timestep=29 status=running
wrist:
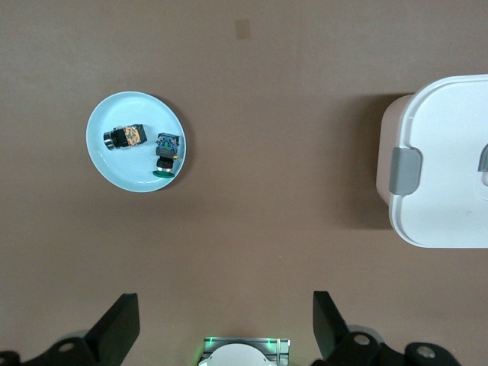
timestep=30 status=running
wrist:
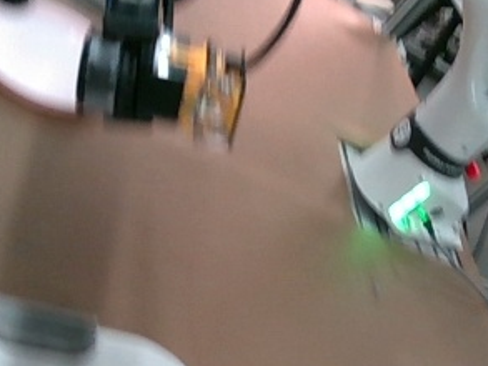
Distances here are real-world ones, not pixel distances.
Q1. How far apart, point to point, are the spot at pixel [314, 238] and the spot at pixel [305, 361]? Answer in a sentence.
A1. The straight-line distance between the spot at pixel [314, 238] and the spot at pixel [305, 361] is 7.9 inches.

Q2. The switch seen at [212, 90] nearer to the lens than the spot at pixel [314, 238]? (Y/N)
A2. Y

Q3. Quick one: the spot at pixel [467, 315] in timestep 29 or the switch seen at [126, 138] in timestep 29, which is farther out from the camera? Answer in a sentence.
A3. Looking at the switch seen at [126, 138] in timestep 29 and the spot at pixel [467, 315] in timestep 29, the one further back is the spot at pixel [467, 315] in timestep 29.

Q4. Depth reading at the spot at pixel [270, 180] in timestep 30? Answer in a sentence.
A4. The range from the camera to the spot at pixel [270, 180] in timestep 30 is 35.6 inches.

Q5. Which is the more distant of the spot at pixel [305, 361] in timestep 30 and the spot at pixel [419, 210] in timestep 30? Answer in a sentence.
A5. Of the spot at pixel [305, 361] in timestep 30 and the spot at pixel [419, 210] in timestep 30, the more distant from the viewpoint is the spot at pixel [419, 210] in timestep 30.

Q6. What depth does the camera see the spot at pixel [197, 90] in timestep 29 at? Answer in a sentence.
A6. Looking through the camera, the spot at pixel [197, 90] in timestep 29 is about 20.5 inches away.

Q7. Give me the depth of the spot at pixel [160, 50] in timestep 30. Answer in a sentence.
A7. The spot at pixel [160, 50] in timestep 30 lies at roughly 14.0 inches from the camera.

